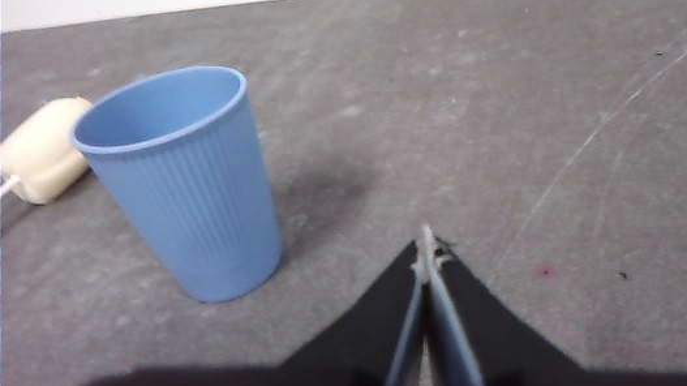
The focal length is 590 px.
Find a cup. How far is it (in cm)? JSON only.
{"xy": [170, 142], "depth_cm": 25.4}
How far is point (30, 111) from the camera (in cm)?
58.7
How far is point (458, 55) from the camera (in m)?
0.53
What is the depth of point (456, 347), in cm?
9.0
